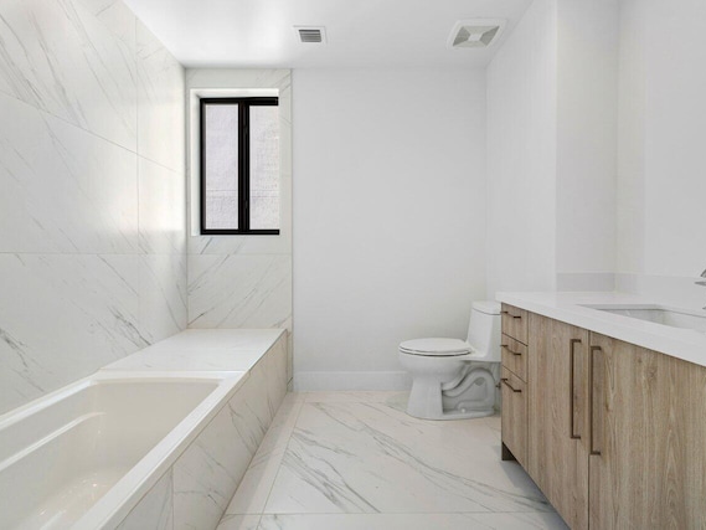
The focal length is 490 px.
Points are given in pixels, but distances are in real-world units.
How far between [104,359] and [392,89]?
2501 mm

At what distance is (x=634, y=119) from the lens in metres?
2.16

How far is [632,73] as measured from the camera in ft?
7.15

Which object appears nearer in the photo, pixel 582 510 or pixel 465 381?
pixel 582 510

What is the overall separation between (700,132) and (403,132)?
2008 mm

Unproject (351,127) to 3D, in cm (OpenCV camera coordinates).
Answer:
(-1, -98, 349)

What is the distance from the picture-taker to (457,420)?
9.48 feet

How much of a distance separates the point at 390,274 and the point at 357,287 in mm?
247

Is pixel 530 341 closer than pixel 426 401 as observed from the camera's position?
Yes

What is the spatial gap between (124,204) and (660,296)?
2543mm

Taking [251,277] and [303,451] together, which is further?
[251,277]

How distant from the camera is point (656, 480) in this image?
3.48 ft

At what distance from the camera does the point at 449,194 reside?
3482mm

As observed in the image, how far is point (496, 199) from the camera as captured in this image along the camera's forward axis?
10.6 ft

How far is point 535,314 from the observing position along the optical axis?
5.99 ft

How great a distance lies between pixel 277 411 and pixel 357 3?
2.40 metres

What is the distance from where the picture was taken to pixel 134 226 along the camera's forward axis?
2.69 m

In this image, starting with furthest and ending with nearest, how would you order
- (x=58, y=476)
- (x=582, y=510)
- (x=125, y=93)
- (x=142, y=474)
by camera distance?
(x=125, y=93) > (x=58, y=476) > (x=582, y=510) > (x=142, y=474)

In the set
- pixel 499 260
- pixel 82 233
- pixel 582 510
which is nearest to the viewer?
pixel 582 510

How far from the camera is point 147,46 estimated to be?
288 cm

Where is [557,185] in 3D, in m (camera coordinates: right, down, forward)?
(0.96, -0.37, 2.27)

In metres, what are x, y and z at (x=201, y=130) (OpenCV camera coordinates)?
(-1.14, -1.01, 3.71)

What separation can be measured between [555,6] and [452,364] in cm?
193
